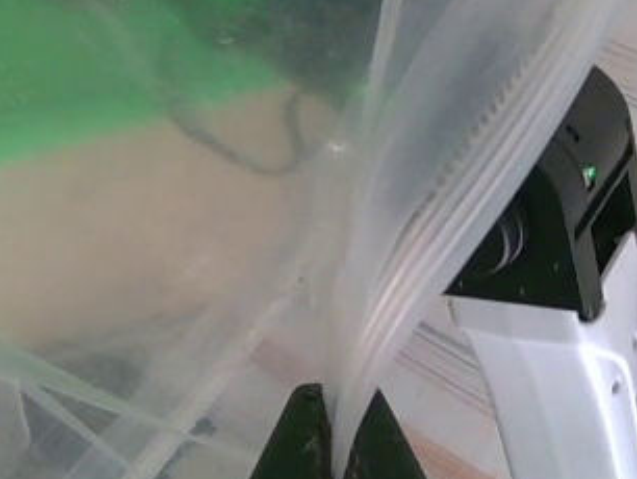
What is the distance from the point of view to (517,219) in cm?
26.0

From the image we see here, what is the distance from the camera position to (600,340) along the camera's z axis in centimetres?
27.8

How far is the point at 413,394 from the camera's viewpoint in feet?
2.809

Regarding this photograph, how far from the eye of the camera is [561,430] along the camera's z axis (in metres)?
0.303

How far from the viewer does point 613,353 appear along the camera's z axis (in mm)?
284

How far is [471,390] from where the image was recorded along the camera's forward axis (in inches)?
32.85

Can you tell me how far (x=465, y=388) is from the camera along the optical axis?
0.836 metres

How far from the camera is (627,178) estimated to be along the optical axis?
0.288 meters
